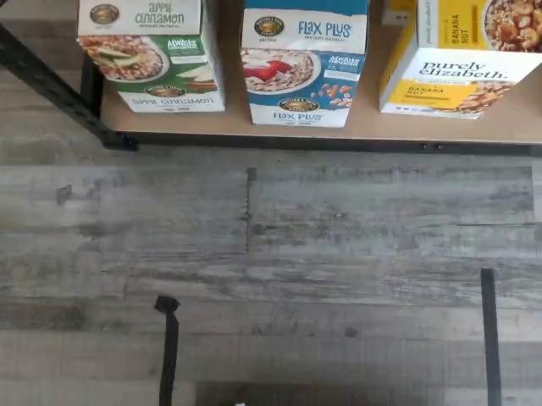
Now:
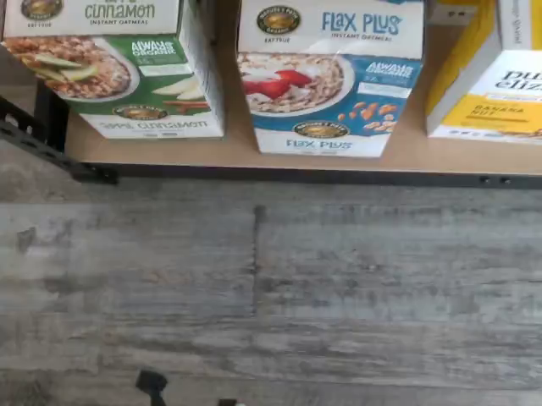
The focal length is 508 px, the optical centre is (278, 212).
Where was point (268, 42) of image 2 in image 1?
[261, 41]
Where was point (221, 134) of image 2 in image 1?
[223, 109]
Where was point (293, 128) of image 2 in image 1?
[278, 104]
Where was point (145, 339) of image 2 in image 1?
[161, 271]
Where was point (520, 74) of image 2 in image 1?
[433, 64]
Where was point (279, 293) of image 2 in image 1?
[266, 235]
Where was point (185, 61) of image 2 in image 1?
[203, 53]
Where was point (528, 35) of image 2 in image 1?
[436, 38]
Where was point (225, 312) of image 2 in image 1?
[224, 250]
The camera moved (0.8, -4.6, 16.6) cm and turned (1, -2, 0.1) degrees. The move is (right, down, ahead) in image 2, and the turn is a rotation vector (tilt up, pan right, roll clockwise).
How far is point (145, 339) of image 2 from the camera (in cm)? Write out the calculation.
In image 1: (161, 271)
Lens distortion: small
Without the rotation = (161, 271) rotated by (-1, 2, -0.1) degrees = (179, 280)
Shift in y = 280 - 339 = -59 px
Pixels from centre = 280 - 212 = 68 px
Depth = (focal length × move down - pixels from centre × move ahead) / shift = (508 × (-4.6) - 68 × 16.6) / (-59) = (-2336.8 - 1128.8) / (-59) = -3465.6 / (-59) = 58.7 cm
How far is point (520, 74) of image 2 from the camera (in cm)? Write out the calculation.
In image 1: (433, 64)
Lens distortion: small
Without the rotation = (433, 64) rotated by (-1, 2, -0.1) degrees = (452, 72)
Shift in x = 452 - 520 = -68 px
Pixels from centre = 452 - 278 = 174 px
Depth = (focal length × move right - pixels from centre × move ahead) / shift = (508 × 0.8 - 174 × 16.6) / (-68) = (406.4 - 2888.4) / (-68) = -2482 / (-68) = 36.5 cm
